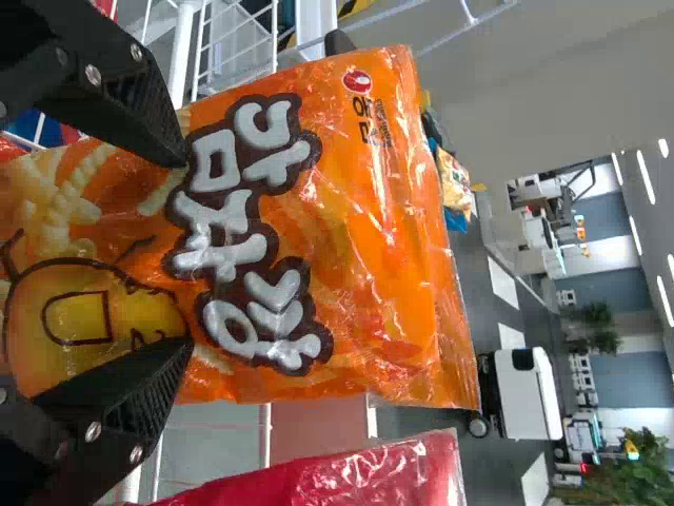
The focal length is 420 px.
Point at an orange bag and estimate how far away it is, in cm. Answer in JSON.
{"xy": [369, 231], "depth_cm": 14.7}
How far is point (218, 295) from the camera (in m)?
0.151
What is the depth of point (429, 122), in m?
1.420
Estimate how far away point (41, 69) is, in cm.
8.9
